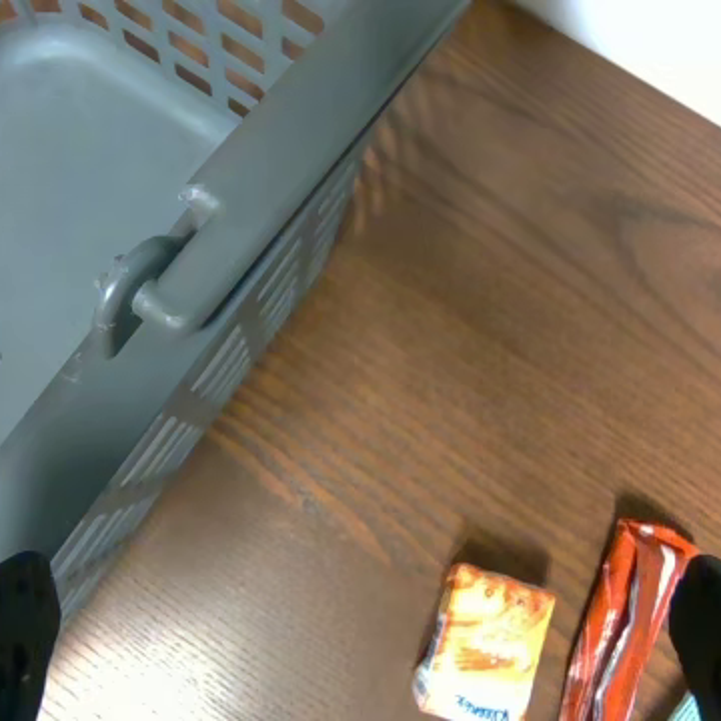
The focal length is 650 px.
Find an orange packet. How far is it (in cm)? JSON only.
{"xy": [477, 671], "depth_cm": 32.1}
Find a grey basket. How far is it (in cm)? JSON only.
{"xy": [5, 309], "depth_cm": 32.7}
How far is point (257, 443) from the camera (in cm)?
36.8
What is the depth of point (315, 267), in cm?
34.3
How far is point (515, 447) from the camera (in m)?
0.376
